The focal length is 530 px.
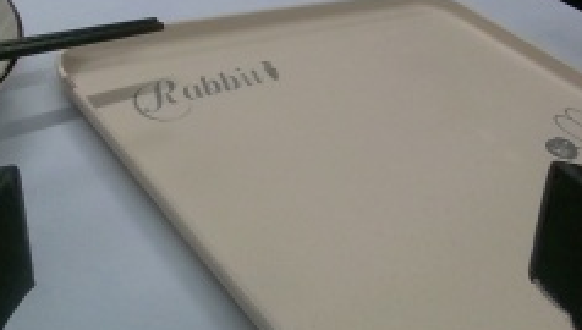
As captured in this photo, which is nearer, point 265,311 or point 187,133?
point 265,311

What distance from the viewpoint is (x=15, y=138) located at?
21.4cm

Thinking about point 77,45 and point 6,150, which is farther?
point 77,45

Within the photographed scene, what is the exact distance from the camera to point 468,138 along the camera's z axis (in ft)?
1.09

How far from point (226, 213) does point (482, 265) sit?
0.12 metres

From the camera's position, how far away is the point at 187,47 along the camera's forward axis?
30.8 centimetres

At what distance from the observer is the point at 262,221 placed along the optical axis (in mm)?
224

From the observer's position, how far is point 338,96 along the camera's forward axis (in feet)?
1.05

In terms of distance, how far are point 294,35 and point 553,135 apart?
18.3cm

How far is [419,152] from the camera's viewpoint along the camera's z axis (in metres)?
0.30

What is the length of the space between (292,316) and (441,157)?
5.96 inches

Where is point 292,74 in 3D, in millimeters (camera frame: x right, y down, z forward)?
(0, -55, 323)

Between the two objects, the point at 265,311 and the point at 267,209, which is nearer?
the point at 265,311

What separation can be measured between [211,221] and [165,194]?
22 mm

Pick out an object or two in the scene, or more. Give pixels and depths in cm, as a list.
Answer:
- tray [394,187]: 27.1 cm

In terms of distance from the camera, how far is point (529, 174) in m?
0.32

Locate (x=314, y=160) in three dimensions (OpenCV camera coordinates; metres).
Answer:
(0.011, -0.003, 0.267)

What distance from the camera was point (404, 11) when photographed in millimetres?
463
